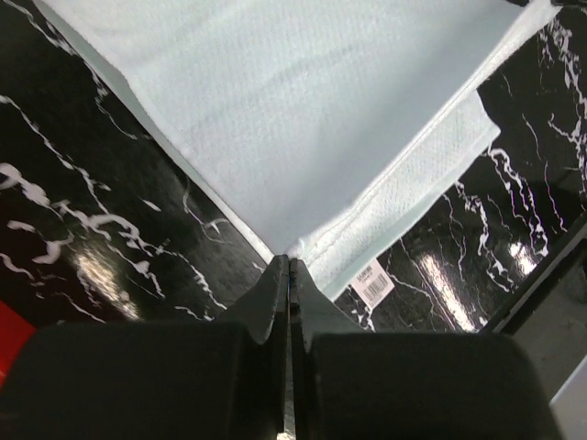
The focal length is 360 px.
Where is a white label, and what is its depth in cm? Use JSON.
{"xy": [373, 284], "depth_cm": 29.6}
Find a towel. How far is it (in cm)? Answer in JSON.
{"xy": [323, 118], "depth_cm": 23.3}
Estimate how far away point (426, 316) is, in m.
0.325
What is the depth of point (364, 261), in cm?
28.6
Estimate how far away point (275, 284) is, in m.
0.110
